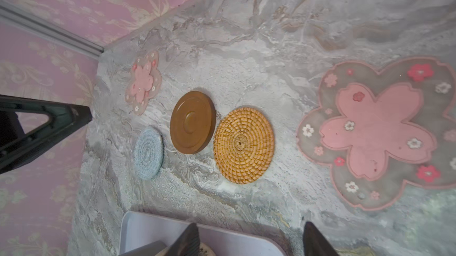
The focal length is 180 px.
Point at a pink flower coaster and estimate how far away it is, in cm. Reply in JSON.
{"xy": [379, 131], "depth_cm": 18.5}
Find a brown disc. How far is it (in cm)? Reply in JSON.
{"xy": [193, 122], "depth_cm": 32.6}
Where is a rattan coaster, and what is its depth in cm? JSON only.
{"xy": [243, 143], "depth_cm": 26.6}
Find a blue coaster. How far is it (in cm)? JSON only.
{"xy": [149, 152], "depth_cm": 38.3}
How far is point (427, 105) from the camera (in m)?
0.169
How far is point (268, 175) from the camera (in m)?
0.245
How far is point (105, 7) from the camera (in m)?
0.466
